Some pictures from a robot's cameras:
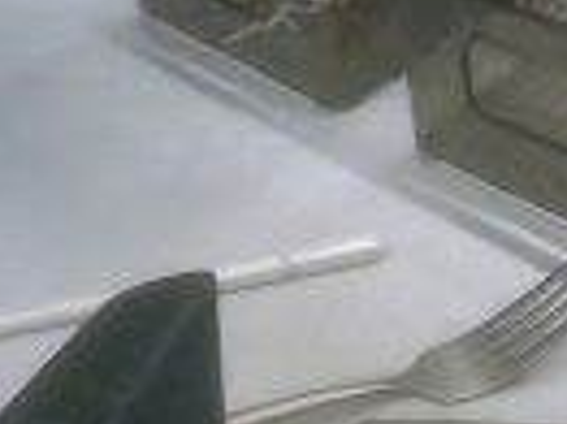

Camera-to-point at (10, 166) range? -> 405 mm
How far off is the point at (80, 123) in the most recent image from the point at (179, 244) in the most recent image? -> 101 mm
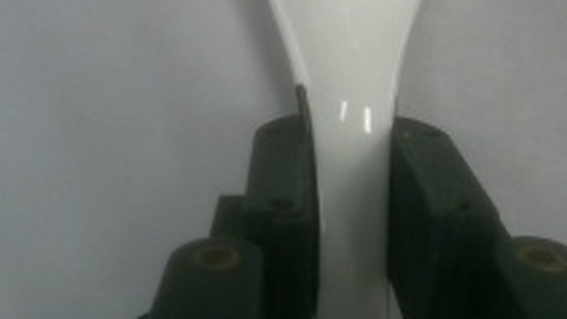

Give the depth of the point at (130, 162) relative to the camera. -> 116 mm
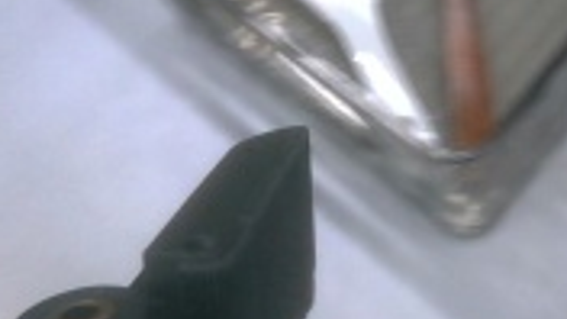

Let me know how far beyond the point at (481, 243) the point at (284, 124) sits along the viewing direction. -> 35 mm
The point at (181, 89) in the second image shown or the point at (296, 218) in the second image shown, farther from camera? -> The point at (181, 89) in the second image shown
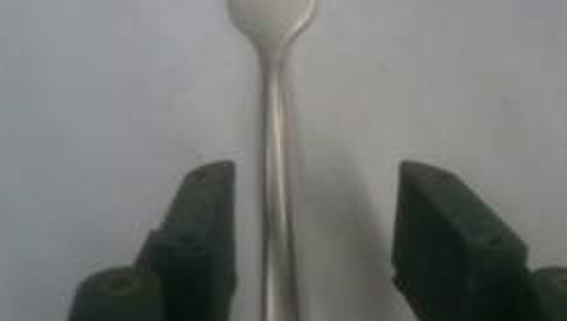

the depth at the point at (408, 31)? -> 130 mm
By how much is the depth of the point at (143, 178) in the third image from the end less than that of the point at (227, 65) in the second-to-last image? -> 157 mm
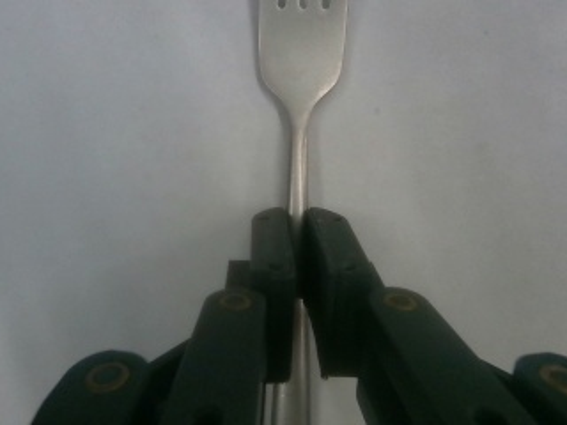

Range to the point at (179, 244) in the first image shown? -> 347 mm
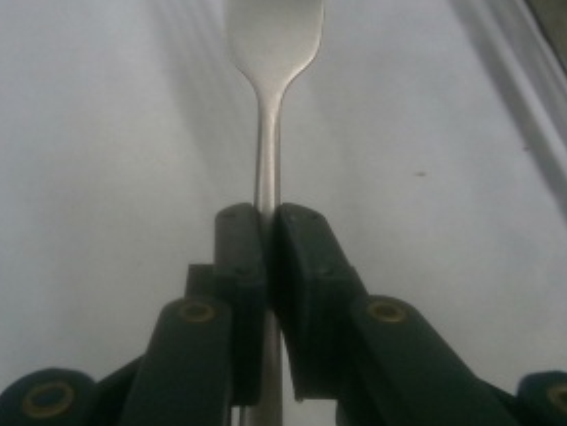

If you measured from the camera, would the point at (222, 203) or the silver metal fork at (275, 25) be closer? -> The silver metal fork at (275, 25)
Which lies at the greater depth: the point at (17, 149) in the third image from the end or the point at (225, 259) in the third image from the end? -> The point at (17, 149) in the third image from the end
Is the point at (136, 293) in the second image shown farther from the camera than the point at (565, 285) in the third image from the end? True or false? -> True
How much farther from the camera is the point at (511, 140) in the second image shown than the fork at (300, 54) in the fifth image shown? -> 21 mm
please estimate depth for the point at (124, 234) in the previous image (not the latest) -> 109 mm
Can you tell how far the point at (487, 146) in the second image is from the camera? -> 113 mm
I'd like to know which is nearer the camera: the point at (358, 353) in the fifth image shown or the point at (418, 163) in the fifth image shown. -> The point at (358, 353) in the fifth image shown
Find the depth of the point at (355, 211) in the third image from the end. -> 127 mm
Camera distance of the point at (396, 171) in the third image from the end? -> 128 mm
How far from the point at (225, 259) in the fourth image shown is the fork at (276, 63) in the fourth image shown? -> 63 mm
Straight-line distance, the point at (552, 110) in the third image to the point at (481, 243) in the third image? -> 55 mm
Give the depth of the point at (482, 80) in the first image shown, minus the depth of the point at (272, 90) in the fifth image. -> 229 mm
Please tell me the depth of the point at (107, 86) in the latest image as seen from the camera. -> 150 mm
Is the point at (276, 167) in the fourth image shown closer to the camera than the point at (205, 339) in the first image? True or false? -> False
